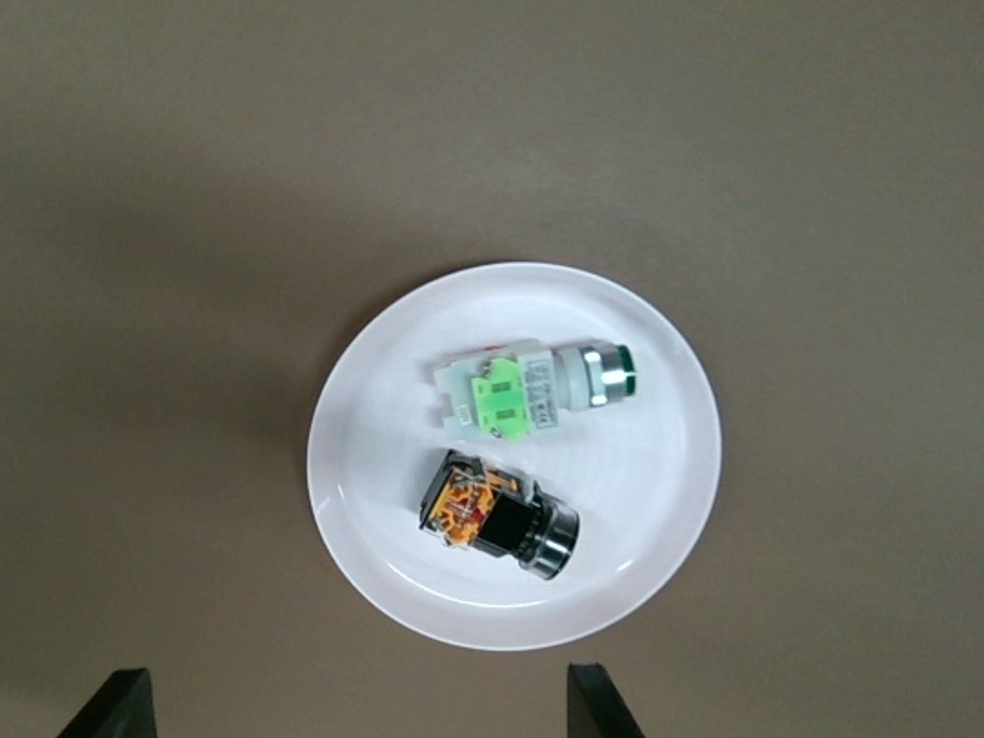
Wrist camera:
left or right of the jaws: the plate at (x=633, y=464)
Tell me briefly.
Right!
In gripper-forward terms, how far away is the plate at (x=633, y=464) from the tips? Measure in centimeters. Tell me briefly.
Around 16.8 centimeters to go.
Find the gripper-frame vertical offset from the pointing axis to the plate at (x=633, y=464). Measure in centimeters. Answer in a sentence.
That's 2.1 centimeters up, gripper frame.
